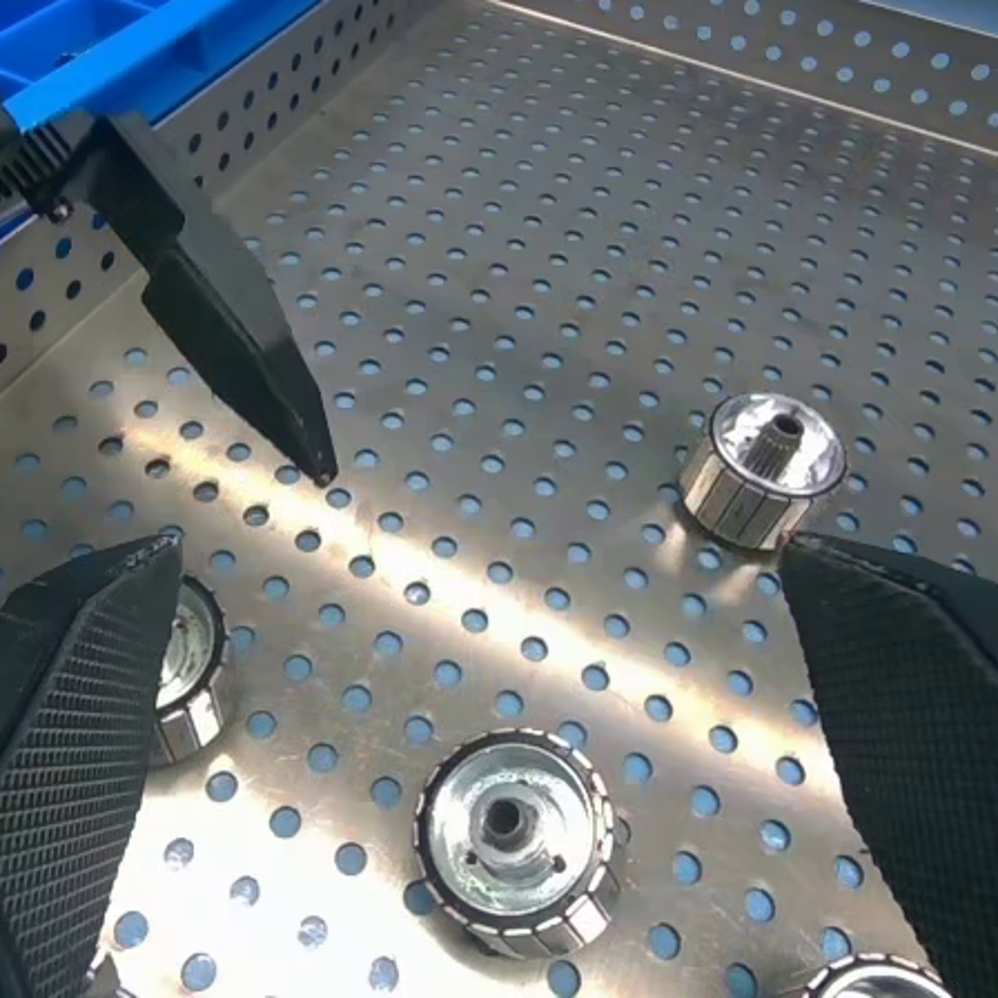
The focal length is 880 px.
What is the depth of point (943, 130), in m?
0.41
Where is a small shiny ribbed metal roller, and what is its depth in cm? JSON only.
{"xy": [769, 457], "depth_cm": 25.1}
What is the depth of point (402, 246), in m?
0.34
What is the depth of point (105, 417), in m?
0.28
